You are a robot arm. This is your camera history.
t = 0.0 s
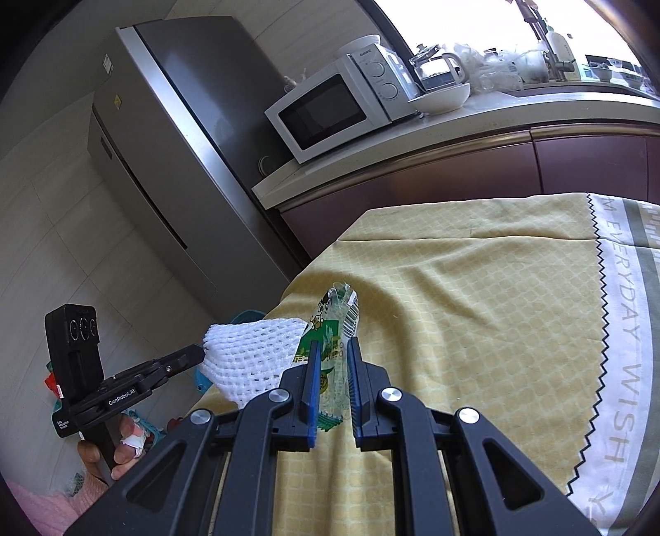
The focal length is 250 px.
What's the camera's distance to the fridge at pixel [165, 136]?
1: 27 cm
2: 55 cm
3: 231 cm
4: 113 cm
2
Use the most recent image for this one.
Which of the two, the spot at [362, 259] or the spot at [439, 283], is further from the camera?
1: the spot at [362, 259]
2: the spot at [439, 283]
1
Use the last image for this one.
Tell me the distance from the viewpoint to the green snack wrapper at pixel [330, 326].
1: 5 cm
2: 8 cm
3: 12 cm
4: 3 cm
3
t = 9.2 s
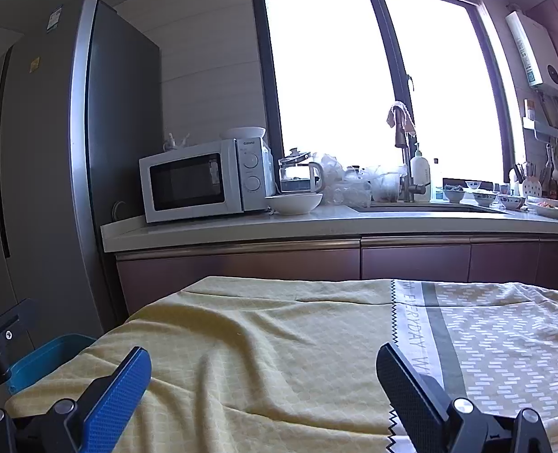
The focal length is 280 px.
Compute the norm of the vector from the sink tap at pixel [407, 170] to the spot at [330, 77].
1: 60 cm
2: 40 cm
1
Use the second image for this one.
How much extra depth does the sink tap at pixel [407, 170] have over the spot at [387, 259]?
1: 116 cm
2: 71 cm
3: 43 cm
3
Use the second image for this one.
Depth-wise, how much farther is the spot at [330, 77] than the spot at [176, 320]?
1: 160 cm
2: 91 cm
2
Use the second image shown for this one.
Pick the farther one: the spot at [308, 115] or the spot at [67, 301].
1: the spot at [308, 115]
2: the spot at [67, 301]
1
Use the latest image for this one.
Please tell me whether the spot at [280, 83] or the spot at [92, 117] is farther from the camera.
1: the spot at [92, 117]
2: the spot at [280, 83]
2
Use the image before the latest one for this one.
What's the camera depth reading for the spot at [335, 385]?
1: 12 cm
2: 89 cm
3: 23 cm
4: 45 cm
1
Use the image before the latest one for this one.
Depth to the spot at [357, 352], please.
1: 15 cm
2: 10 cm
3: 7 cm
2
